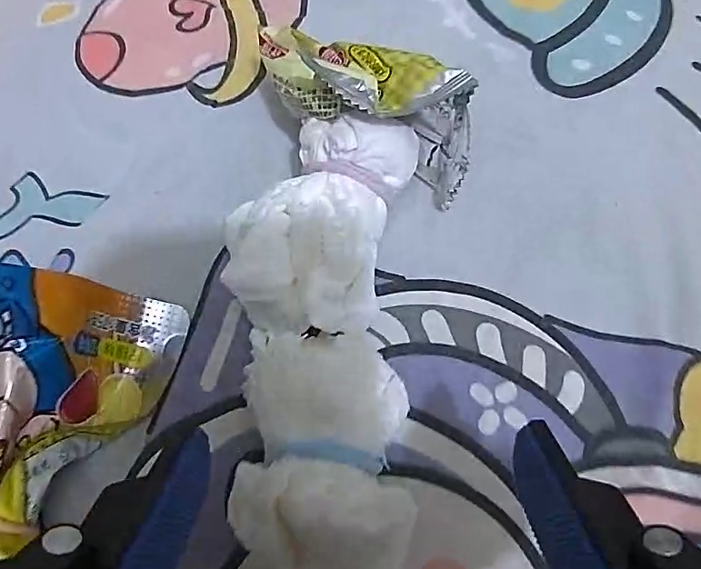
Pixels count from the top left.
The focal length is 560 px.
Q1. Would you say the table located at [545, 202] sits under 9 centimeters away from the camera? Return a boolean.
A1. False

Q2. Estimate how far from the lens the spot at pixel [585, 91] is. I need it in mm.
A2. 241 millimeters.

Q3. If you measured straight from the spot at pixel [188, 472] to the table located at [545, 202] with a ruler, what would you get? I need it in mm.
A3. 166 millimeters.

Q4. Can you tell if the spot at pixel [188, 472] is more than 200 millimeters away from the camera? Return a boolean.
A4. False

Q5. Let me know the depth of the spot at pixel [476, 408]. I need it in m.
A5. 0.170 meters.

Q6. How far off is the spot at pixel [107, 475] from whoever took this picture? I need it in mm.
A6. 168 millimeters.

